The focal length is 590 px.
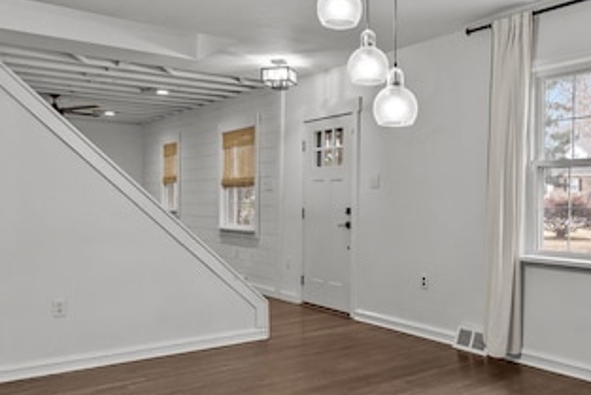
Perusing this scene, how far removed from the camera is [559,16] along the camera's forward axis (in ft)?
13.4

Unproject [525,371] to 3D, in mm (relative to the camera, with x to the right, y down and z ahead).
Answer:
(1688, 1271, 4043)

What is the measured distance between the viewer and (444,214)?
16.3ft

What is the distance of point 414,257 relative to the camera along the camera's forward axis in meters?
5.31

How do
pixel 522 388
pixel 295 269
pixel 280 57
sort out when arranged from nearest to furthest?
pixel 522 388 < pixel 280 57 < pixel 295 269

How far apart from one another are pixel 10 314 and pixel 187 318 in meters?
1.29

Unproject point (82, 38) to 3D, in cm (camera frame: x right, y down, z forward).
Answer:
(-168, -127, 510)

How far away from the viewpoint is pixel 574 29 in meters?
3.99

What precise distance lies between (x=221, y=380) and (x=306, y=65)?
3.58m

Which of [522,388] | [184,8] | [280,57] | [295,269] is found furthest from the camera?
[295,269]

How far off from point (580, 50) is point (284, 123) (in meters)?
4.02

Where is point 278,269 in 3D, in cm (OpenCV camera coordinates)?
(-18, 92, 750)

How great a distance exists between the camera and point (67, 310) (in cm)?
457

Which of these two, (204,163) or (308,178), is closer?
(308,178)

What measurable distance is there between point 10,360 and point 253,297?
1901 mm

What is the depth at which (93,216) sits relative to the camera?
15.4 ft

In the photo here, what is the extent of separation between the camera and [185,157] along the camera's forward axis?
9.73 meters

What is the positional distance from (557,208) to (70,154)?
363 cm

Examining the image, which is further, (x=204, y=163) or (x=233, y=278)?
(x=204, y=163)

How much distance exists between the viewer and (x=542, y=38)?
420cm

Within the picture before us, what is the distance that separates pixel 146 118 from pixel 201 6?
20.5ft

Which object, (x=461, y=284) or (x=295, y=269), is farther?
(x=295, y=269)

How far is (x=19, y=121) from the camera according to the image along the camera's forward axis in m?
4.40
